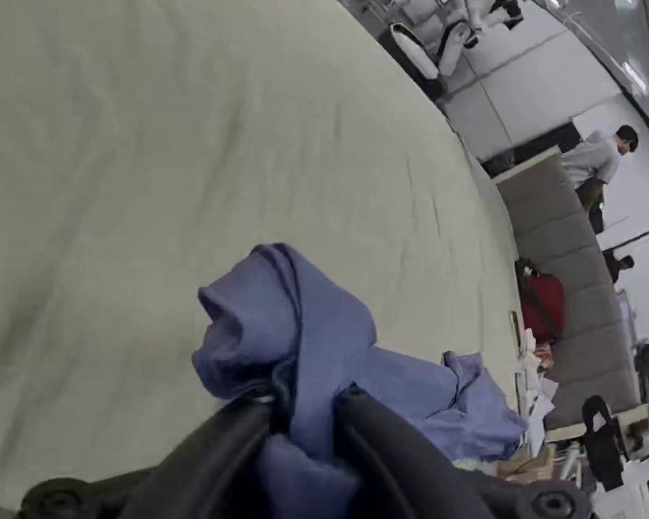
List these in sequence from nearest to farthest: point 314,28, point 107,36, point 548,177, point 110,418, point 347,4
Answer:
point 110,418 → point 107,36 → point 314,28 → point 548,177 → point 347,4

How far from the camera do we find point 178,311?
0.212 meters

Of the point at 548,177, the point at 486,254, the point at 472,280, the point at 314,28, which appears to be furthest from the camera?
the point at 548,177

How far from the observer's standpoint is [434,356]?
451 mm

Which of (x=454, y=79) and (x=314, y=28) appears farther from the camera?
(x=454, y=79)

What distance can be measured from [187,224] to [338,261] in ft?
0.563

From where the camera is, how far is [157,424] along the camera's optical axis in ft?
0.576

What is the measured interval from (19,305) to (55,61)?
204 mm

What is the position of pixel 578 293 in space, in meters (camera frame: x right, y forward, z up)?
(0.936, 0.989, -0.143)

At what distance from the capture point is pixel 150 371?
18.5 centimetres

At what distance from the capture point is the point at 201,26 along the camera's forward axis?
0.321 meters

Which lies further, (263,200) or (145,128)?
(263,200)

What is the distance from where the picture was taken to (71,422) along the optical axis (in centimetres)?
13.8

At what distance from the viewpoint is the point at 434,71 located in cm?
224.8

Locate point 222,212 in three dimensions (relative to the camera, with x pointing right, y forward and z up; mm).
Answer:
(-86, 267, 39)

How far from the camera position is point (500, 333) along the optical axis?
0.739 metres

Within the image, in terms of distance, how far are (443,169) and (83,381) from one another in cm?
85.4

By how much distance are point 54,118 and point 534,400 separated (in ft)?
3.927

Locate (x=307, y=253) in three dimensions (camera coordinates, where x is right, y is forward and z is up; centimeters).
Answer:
(-1.7, 32.6, 0.6)

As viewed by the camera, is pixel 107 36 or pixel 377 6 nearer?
pixel 107 36

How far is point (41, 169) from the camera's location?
0.162 m

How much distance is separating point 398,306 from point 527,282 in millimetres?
909

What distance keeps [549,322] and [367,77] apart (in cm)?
95.7
